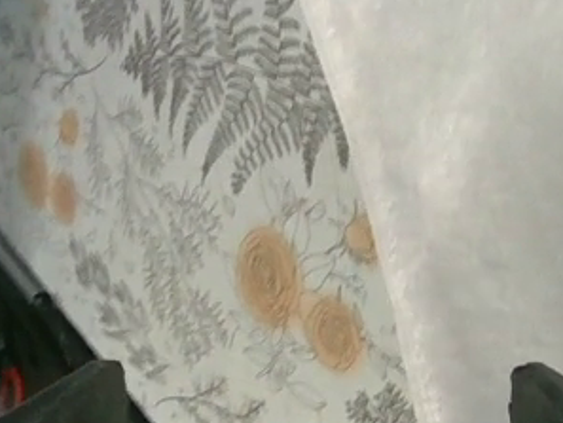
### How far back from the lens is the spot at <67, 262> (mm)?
Maybe 459 mm.

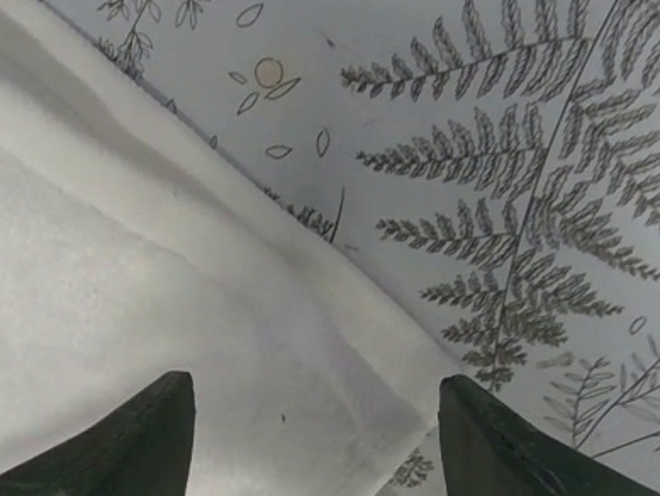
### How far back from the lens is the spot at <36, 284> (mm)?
Maybe 219 mm.

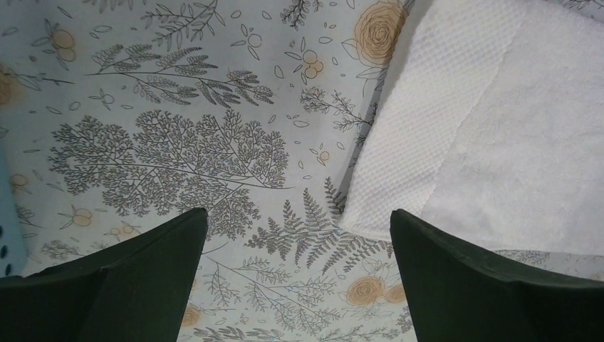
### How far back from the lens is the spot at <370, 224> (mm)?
Maybe 247 mm.

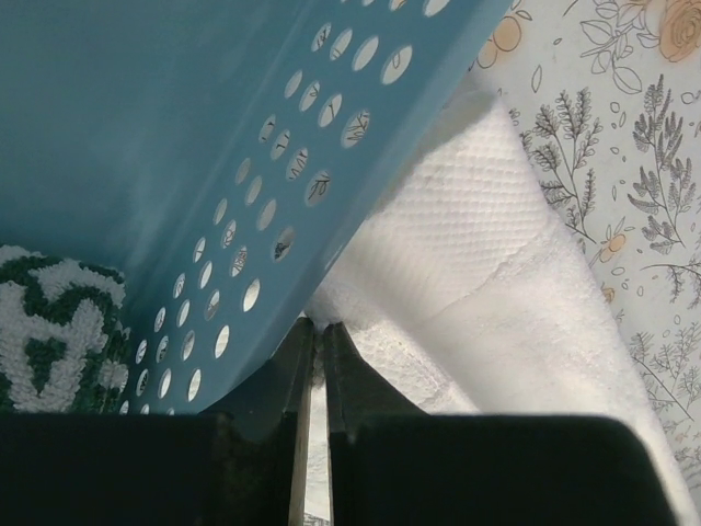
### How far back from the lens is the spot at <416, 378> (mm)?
Maybe 174 mm.

